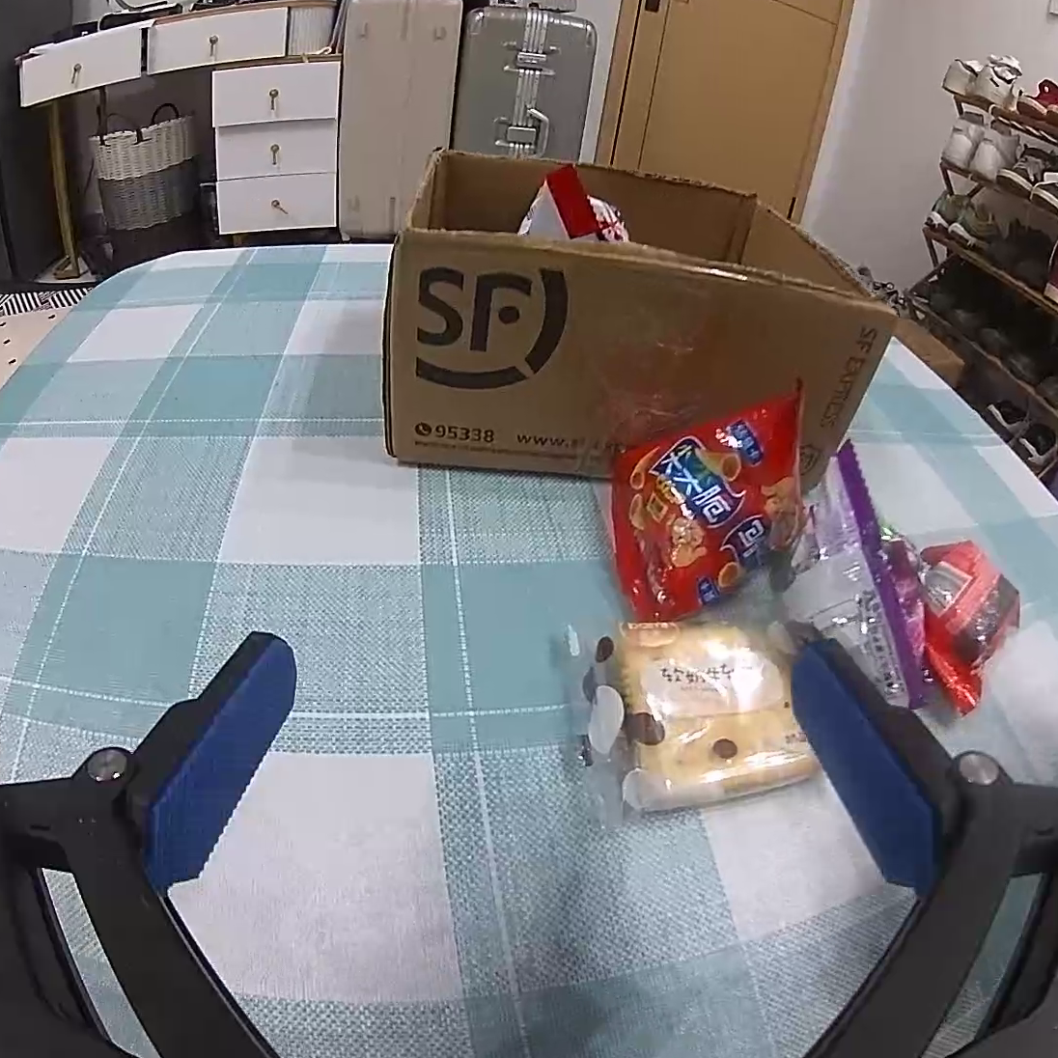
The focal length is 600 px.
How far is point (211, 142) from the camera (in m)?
1.37
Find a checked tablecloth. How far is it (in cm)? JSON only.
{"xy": [174, 488], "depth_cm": 21.6}
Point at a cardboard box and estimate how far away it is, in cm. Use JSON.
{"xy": [605, 343], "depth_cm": 21.3}
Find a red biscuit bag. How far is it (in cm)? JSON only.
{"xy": [704, 516], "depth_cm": 19.5}
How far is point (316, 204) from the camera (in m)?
1.44
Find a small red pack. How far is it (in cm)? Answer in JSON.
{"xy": [962, 605], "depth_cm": 18.4}
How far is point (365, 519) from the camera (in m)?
0.22
